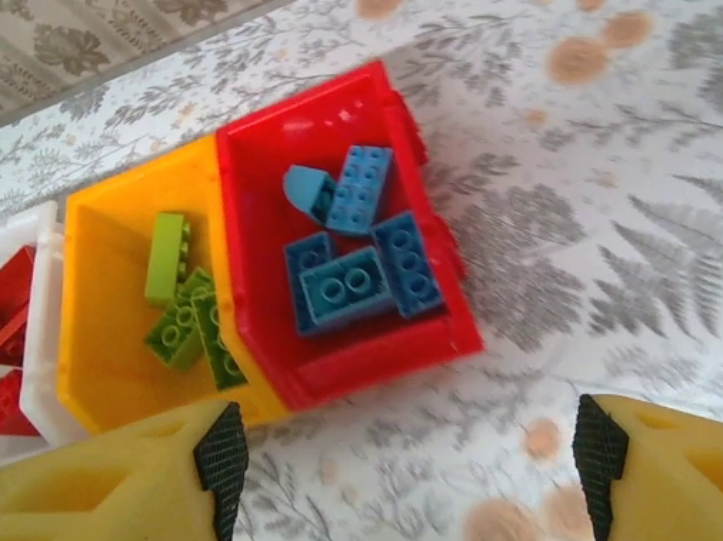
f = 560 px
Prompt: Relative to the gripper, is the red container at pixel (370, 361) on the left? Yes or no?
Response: Yes

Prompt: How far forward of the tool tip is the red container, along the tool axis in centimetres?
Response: 17.8

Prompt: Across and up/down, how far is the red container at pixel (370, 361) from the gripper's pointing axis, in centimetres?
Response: left 1.8, down 13.7

